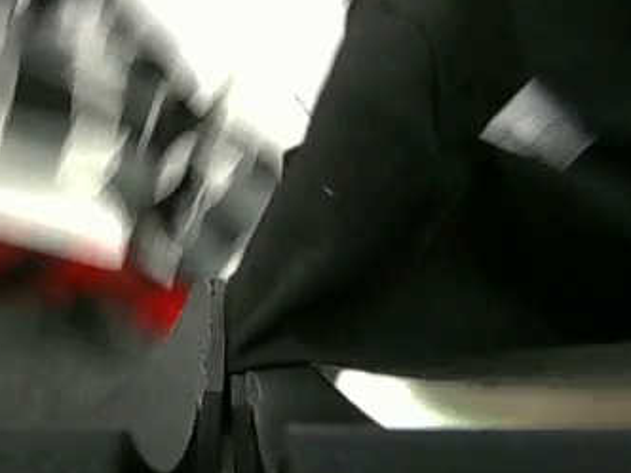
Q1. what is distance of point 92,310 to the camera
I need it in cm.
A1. about 44.3 cm

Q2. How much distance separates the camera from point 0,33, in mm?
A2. about 351 mm

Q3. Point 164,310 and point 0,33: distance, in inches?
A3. about 8.2 in

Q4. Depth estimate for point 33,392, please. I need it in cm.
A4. about 37.7 cm

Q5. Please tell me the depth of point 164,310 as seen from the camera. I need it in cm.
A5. about 48.5 cm

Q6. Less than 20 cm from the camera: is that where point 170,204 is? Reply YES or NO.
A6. NO

